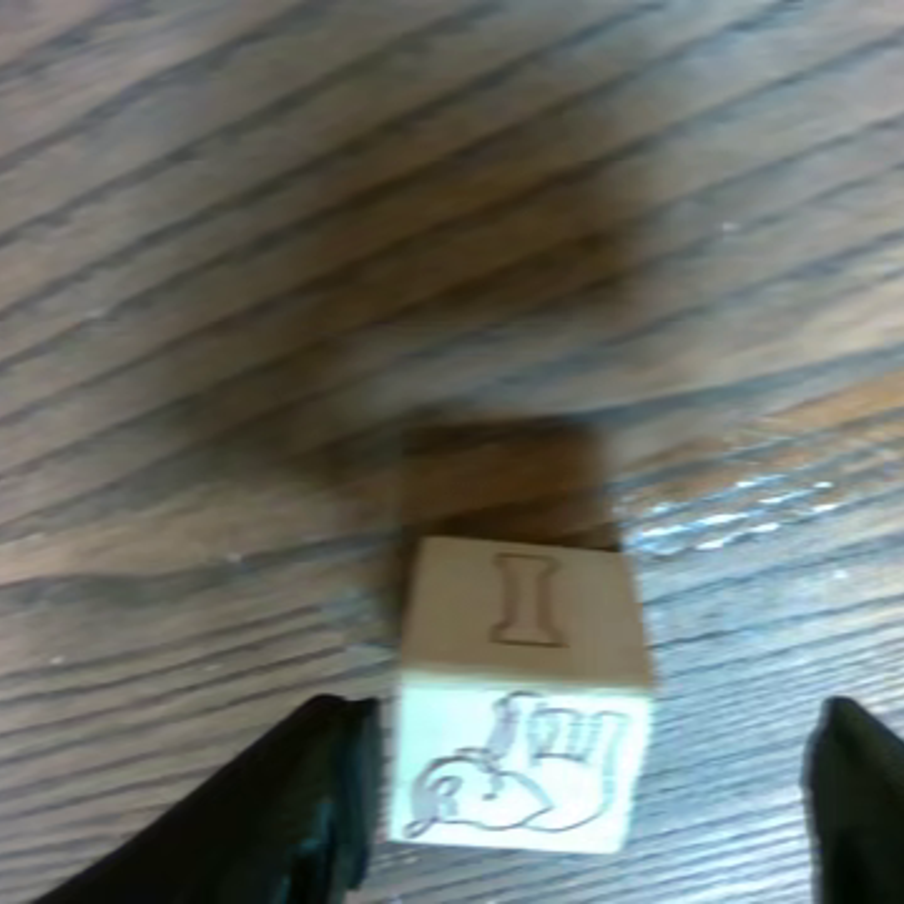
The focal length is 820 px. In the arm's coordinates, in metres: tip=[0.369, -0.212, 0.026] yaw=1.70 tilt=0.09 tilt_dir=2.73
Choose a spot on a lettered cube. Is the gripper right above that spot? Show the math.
Lettered cube: at (526, 664)
Spot straight below the gripper: (556, 733)
Gap right in the picture: about -0.003 m
Gap up in the picture: about 0.007 m
Picture right, in the arm's axes = (cos(yaw), sin(yaw)) = (cos(1.70), sin(1.70)) = (-0.129, 0.992)
Picture up, in the arm's axes = (-sin(yaw), cos(yaw)) = (-0.992, -0.129)
Move = gap right * picture right + gap up * picture up = -0.003 * (-0.129, 0.992) + 0.007 * (-0.992, -0.129) = (-0.007, -0.004) m
New position = tip + move = (0.369, -0.212) + (-0.007, -0.004) = (0.362, -0.216) m
Distance to move = sqrt((-0.007)^2 + (-0.004)^2) = 0.008 m
Lined up (within 0.02 m)? 0.008 < 0.02, so yes
